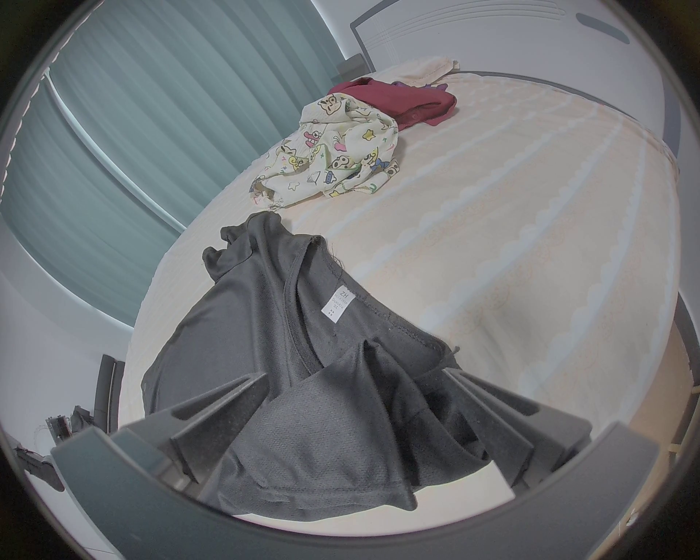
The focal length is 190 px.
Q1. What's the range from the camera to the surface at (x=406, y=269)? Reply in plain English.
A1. The surface at (x=406, y=269) sits 162 millimetres from the camera.

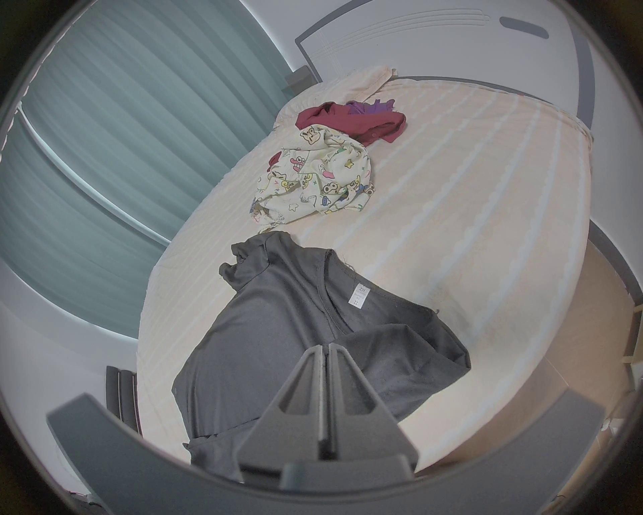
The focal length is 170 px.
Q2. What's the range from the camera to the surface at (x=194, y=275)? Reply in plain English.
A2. The surface at (x=194, y=275) sits 542 millimetres from the camera.

